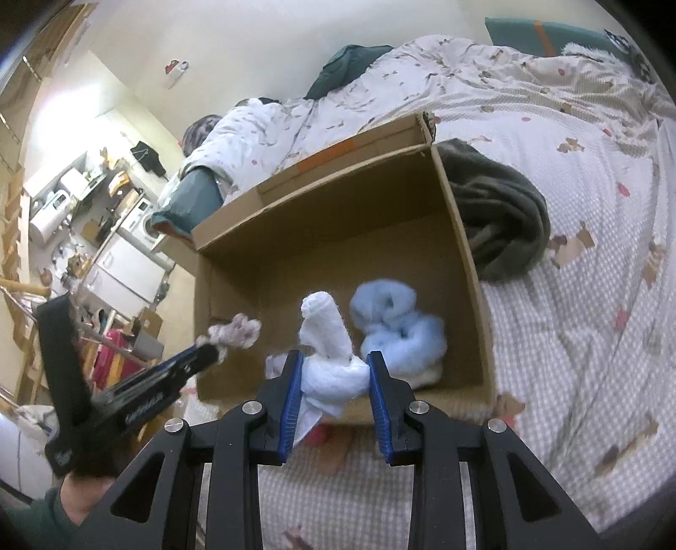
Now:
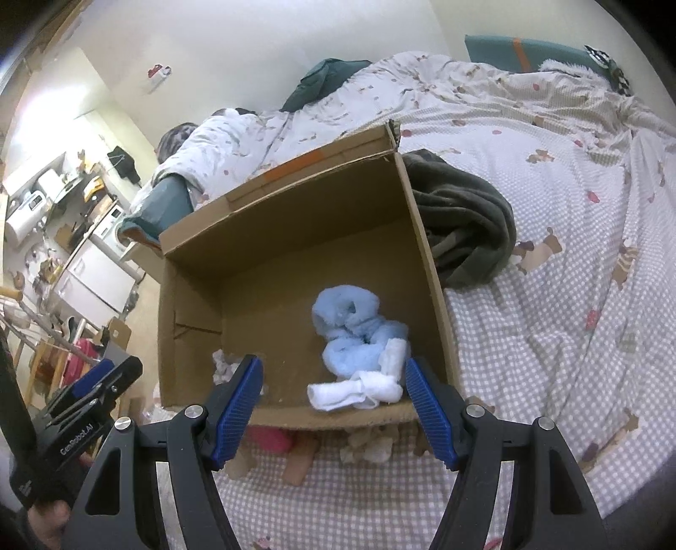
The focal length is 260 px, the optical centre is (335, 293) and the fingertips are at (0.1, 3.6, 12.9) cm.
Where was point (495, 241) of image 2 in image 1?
[529, 235]
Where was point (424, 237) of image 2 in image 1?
[463, 233]
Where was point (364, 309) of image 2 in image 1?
[402, 304]
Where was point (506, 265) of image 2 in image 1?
[540, 259]
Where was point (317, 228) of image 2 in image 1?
[353, 221]
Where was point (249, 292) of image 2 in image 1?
[285, 285]
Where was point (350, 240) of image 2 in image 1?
[386, 232]
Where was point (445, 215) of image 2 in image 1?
[481, 208]
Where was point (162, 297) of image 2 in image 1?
[196, 291]
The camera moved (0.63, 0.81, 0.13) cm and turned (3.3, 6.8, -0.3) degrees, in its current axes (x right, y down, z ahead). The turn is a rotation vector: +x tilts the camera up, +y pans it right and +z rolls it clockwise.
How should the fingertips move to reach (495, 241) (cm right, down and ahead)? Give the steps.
Same point in image 1: (529, 235)
Lens distortion: too large to triangulate
Depth by eye ≈ 22.0 cm
Right of the camera ≈ 15.9 cm
Down from the camera ≈ -5.1 cm
From the fingertips = (right, down, depth) − fingertips = (15.9, -5.1, 22.0) − (0.1, 3.6, 12.9) = (15.8, -8.7, 9.1) cm
Between the fingers? no
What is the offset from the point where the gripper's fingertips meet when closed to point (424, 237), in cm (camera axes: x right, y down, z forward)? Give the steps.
Same point in image 1: (463, 233)
Lens distortion: too large to triangulate
Depth by eye ≈ 15.0 cm
Right of the camera ≈ 5.4 cm
Down from the camera ≈ -3.4 cm
From the fingertips = (right, down, depth) − fingertips = (5.4, -3.4, 15.0) − (0.1, 3.6, 12.9) = (5.3, -7.0, 2.1) cm
Between the fingers? no
